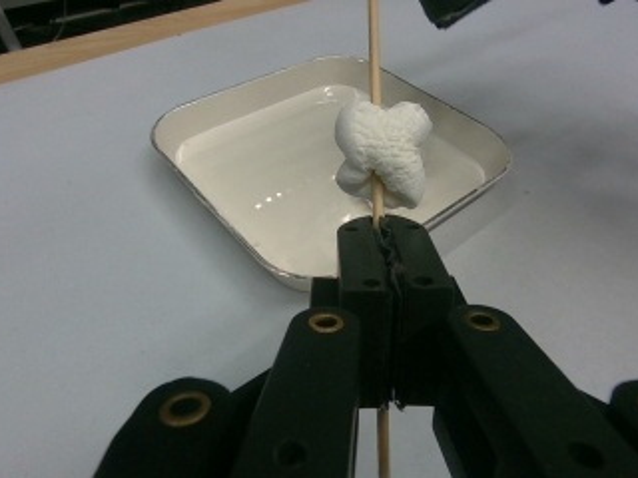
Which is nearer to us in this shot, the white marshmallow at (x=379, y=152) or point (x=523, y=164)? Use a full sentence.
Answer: Weighing the white marshmallow at (x=379, y=152) against point (x=523, y=164) for camera distance, the nearer is the white marshmallow at (x=379, y=152).
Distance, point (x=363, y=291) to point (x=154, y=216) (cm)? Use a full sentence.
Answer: The Euclidean distance from point (x=363, y=291) to point (x=154, y=216) measures 16.6 cm.
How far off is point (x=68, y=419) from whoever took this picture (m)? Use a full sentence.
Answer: Measured from the camera, point (x=68, y=419) is 0.151 m away.
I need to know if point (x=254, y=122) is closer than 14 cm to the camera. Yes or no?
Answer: no
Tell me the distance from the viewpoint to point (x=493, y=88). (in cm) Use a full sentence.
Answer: Relative to the camera, point (x=493, y=88) sits at a depth of 30.2 cm.
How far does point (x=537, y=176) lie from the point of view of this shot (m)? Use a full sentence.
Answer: The z-distance from the camera to point (x=537, y=176) is 0.238 m.
